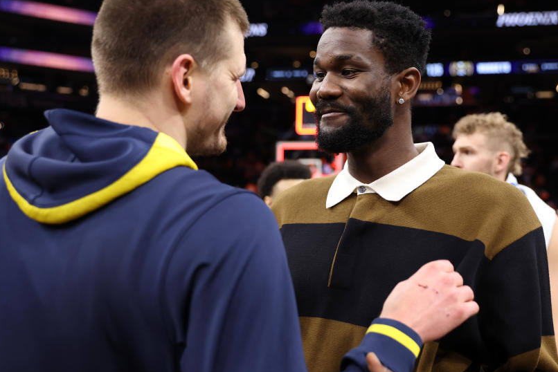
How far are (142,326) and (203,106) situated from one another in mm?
439

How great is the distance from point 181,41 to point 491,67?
20.2 meters

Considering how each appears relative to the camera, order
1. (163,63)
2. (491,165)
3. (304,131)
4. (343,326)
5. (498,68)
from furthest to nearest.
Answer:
(498,68) → (304,131) → (491,165) → (343,326) → (163,63)

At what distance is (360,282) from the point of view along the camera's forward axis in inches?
61.6

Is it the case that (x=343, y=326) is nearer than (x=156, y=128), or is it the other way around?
(x=156, y=128)

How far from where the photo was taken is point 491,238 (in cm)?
148

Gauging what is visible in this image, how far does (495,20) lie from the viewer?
1976cm

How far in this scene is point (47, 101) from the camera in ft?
67.6

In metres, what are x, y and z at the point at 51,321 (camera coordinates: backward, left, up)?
(-0.93, 0.35, -0.21)

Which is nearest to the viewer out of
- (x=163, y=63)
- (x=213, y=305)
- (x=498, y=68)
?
(x=213, y=305)

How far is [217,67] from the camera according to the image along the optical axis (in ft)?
3.70

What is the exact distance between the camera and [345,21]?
1773mm

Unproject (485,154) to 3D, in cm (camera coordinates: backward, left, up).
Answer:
(-374, -132, 20)

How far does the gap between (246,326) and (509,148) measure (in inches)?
133

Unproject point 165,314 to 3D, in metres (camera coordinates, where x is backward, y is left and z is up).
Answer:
(-0.88, 0.17, -0.19)

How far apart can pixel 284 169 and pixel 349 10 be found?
2947 mm

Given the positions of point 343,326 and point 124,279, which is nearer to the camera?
point 124,279

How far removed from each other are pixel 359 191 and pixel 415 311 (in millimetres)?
680

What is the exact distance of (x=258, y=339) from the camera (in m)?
0.88

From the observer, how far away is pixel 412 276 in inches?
44.8

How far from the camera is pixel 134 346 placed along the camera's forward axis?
0.90 m

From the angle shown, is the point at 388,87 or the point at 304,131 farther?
the point at 304,131

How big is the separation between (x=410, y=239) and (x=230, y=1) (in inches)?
30.8
